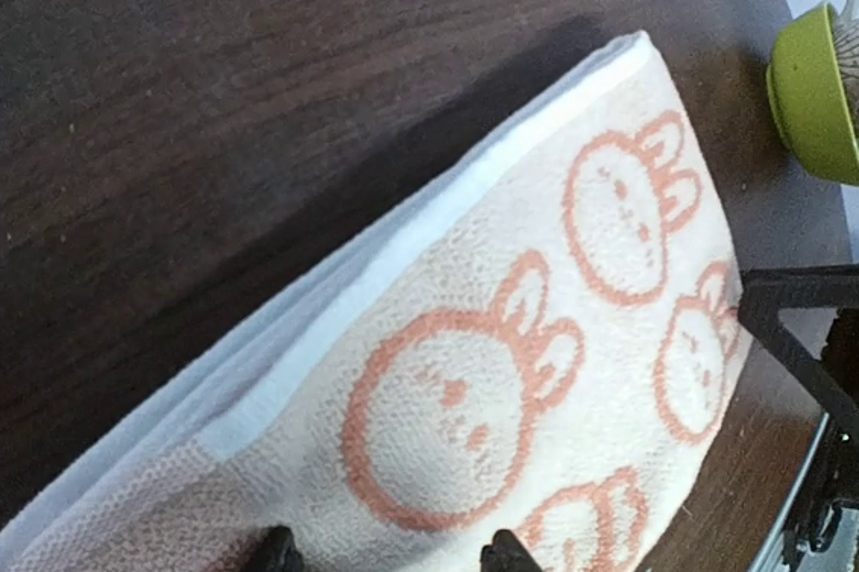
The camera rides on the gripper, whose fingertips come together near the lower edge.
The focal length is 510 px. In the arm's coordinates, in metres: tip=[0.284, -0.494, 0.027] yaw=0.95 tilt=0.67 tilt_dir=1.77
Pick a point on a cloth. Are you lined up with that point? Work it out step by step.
Cloth: pixel (516, 357)
Spot straight below the gripper: (384, 548)
Offset right in the picture ≈ 0.030 m
Offset up in the picture ≈ 0.039 m
Picture right, in the arm's axes = (cos(yaw), sin(yaw)) = (cos(0.95), sin(0.95)) = (0.582, 0.813)
Picture up, in the arm's axes = (-sin(yaw), cos(yaw)) = (-0.813, 0.582)
Move = offset right × picture right + offset up × picture up = 0.030 × (0.582, 0.813) + 0.039 × (-0.813, 0.582) = (-0.014, 0.047) m
New position = tip + move = (0.284, -0.494) + (-0.014, 0.047) = (0.270, -0.447) m
Length of the move = √((-0.014)² + 0.047²) = 0.049 m
Lined up (within 0.02 m)? 0.049 ≥ 0.02, so no
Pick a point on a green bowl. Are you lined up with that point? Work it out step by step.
Green bowl: pixel (806, 93)
Spot straight below the gripper: (384, 548)
Offset right in the picture ≈ 0.231 m
Offset up in the picture ≈ 0.159 m
Picture right, in the arm's axes = (cos(yaw), sin(yaw)) = (cos(0.95), sin(0.95)) = (0.582, 0.813)
Picture up, in the arm's axes = (-sin(yaw), cos(yaw)) = (-0.813, 0.582)
Move = offset right × picture right + offset up × picture up = 0.231 × (0.582, 0.813) + 0.159 × (-0.813, 0.582) = (0.005, 0.280) m
New position = tip + move = (0.284, -0.494) + (0.005, 0.280) = (0.289, -0.214) m
Length of the move = √(0.005² + 0.280²) = 0.280 m
Lined up (within 0.02 m)? 0.280 ≥ 0.02, so no
